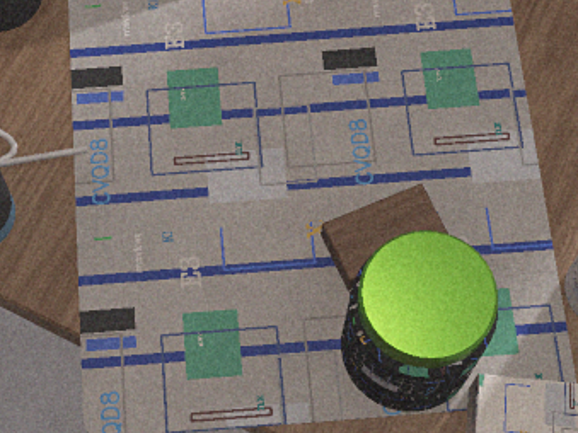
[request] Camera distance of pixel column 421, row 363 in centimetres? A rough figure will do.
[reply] 67 cm
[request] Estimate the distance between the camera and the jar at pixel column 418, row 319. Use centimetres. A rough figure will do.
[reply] 68 cm
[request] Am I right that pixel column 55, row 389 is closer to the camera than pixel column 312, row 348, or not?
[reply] no
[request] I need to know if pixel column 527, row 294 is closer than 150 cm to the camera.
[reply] yes
